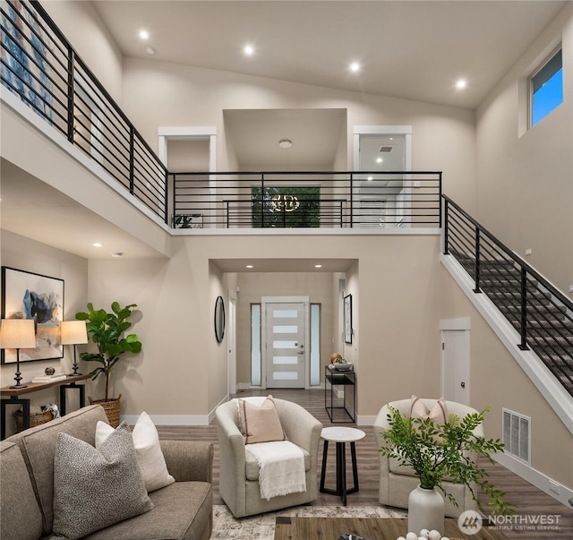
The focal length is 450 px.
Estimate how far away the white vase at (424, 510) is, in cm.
207.4
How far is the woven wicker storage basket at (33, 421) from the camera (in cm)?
452.7
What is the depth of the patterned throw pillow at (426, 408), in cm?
380.4
